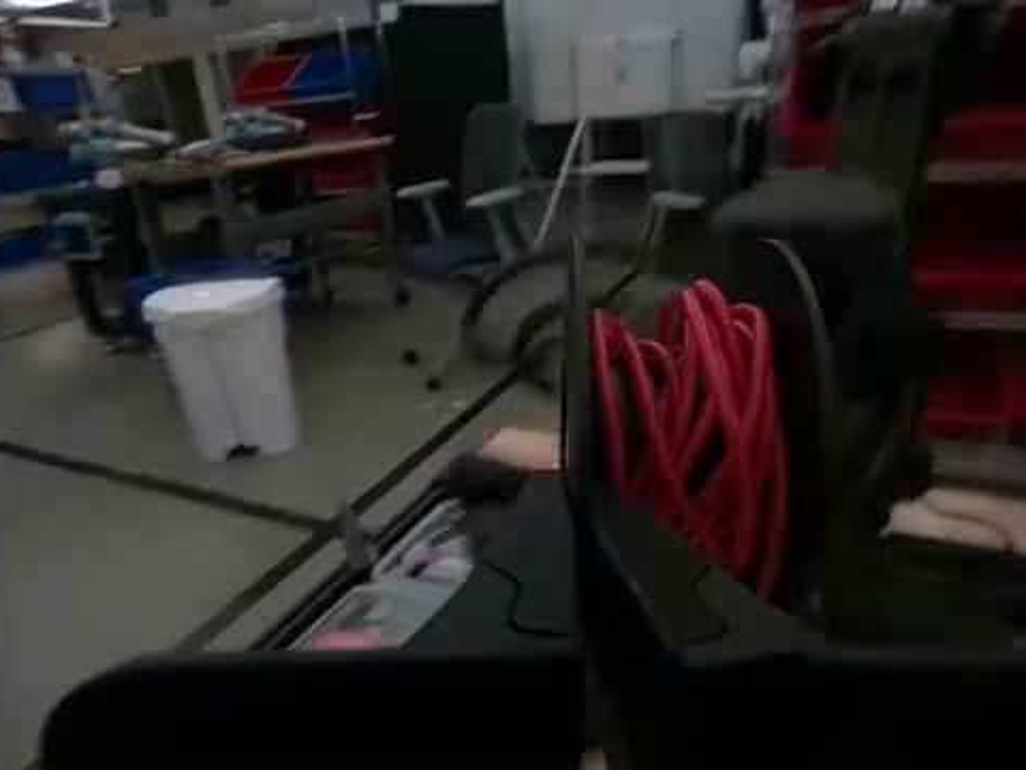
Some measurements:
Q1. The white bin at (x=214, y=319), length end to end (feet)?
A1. 2.0 feet

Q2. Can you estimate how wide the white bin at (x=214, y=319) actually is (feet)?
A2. 1.3 feet

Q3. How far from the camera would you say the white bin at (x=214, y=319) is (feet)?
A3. 7.5 feet

